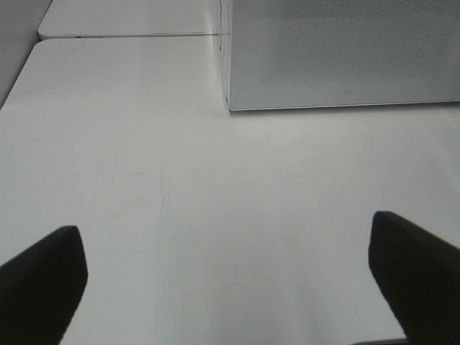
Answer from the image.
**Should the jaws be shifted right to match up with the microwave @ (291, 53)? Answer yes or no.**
Yes

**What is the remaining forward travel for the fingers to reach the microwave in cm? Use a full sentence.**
The forward offset of the microwave from the gripper's fingertips along the gripper's axis is 38.8 centimetres.

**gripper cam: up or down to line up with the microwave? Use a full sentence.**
In image space, the end effector points at the microwave after moving up.

